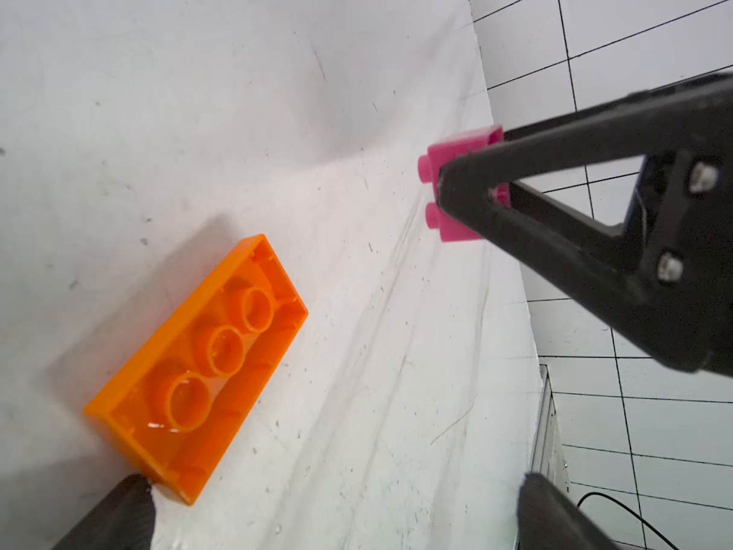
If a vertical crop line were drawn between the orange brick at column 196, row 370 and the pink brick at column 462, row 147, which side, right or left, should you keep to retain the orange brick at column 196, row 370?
left
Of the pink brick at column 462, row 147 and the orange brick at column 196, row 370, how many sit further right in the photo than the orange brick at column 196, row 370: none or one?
one
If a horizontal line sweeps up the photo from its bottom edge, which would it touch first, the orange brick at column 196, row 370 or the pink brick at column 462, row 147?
the orange brick
